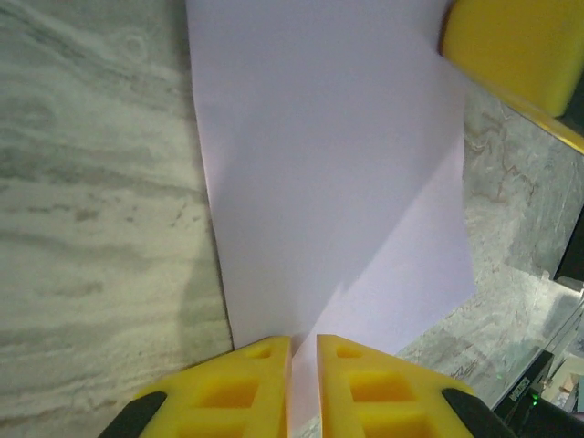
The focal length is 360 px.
**Looking at this photo, what's the depth of the spot at (406, 154)? Roughly is fine.**
around 0.11 meters

**Looking at this photo, what's the depth of the paper at (328, 164)? Roughly is fine.**
around 0.09 meters

**Looking at this photo, what's the depth of the spot at (188, 219)? Roughly is fine.**
around 0.07 meters

**Looking at this photo, what's the depth of the spot at (68, 419)? Roughly is fine.**
around 0.06 meters

